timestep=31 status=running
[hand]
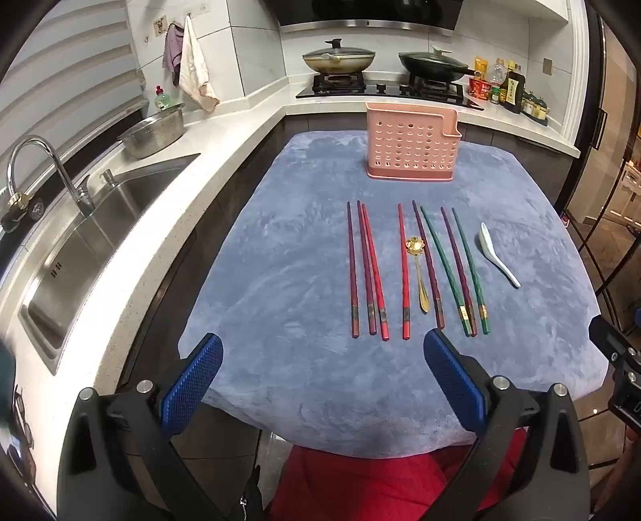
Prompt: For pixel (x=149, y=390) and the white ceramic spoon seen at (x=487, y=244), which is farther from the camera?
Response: The white ceramic spoon seen at (x=487, y=244), it's more distant.

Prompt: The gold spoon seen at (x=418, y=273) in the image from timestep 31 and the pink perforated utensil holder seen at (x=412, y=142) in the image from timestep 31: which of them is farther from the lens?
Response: My answer is the pink perforated utensil holder.

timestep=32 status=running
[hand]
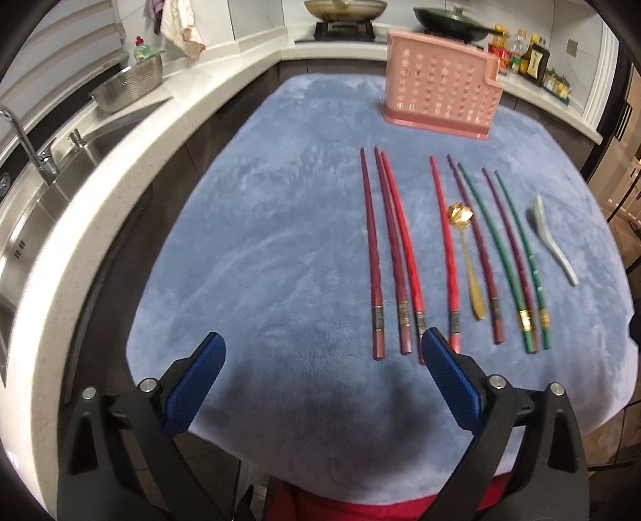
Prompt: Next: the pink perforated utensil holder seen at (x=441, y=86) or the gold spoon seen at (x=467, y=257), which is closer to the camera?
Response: the gold spoon

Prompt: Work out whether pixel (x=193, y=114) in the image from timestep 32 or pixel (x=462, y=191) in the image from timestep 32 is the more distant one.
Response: Pixel (x=193, y=114) in the image from timestep 32 is farther.

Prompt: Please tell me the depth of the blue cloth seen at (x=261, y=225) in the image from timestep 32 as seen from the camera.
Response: It's about 23.0 cm away.

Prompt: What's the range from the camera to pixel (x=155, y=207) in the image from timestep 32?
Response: Estimated at 27.1 cm.

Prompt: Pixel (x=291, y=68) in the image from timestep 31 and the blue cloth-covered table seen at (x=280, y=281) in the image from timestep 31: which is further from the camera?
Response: That's pixel (x=291, y=68) in the image from timestep 31.

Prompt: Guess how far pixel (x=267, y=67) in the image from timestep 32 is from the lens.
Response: Roughly 49.7 cm.

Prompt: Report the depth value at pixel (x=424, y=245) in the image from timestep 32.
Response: 20.7 cm, roughly.

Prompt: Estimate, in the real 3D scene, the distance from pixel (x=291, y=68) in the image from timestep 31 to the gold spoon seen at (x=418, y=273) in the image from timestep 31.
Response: I'd say 135.8 cm.

